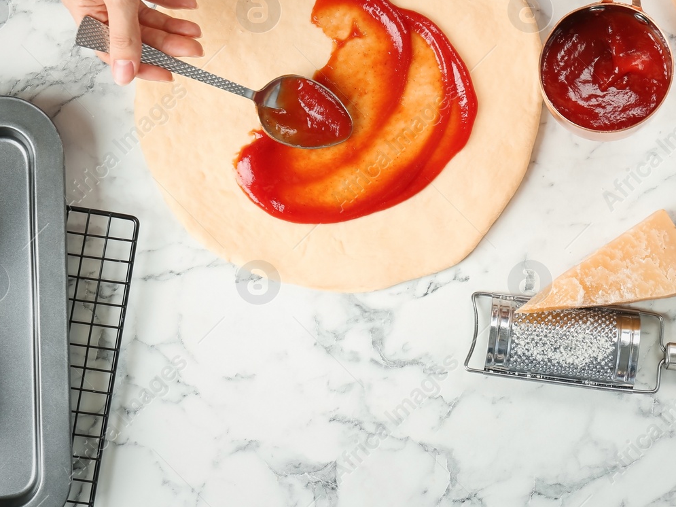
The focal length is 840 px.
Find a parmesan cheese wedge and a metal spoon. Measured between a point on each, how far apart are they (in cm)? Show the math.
Parmesan cheese wedge: pixel (626, 270), depth ≈ 58.8 cm
Metal spoon: pixel (260, 96), depth ≈ 59.1 cm
Offset across the image ≈ 28.2 cm
Depth offset = 59.1 - 58.8 = 0.3 cm
Straight-line distance = √(offset across the image² + depth offset²) = √(28.2² + 0.3²) = 28.2 cm
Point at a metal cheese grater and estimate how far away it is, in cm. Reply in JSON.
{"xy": [620, 348], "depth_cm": 58.8}
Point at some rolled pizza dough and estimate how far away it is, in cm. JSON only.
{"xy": [282, 37], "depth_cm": 61.6}
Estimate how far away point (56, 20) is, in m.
0.648
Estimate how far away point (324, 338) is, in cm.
62.9
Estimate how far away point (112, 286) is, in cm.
63.4
